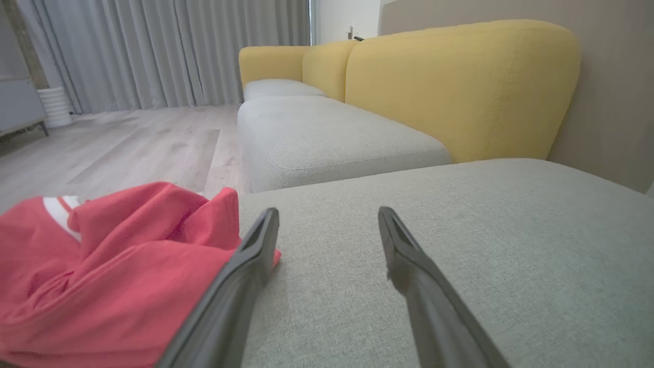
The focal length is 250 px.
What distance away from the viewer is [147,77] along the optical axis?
2.879 m

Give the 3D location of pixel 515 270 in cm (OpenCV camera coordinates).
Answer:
(18.6, 7.4, 23.9)

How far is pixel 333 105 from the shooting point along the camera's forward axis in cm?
114.4

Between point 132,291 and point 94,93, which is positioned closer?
point 132,291

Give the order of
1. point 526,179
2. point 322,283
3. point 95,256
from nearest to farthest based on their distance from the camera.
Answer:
1. point 95,256
2. point 322,283
3. point 526,179

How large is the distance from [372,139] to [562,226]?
1.581 feet

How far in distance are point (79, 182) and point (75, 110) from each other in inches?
96.03

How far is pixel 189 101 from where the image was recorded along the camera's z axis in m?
3.132

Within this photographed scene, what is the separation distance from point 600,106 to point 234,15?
11.316 feet

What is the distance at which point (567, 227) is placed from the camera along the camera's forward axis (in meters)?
0.302

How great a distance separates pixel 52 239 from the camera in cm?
17.7

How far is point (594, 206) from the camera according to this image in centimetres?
35.5

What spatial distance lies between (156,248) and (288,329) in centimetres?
11.1

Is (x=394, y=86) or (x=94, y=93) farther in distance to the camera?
(x=94, y=93)

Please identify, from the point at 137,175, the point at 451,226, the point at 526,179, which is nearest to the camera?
the point at 451,226

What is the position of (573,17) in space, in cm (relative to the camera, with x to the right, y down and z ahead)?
(72.5, -52.6, 67.9)

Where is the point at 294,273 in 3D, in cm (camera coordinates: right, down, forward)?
(-3.1, 7.5, 23.8)

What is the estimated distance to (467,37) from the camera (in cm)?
72.1

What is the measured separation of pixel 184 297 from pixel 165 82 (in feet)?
12.002

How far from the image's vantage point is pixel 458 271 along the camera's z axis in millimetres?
238

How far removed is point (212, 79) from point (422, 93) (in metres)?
3.045

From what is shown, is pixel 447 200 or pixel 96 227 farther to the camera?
pixel 447 200

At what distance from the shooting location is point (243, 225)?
0.312 meters
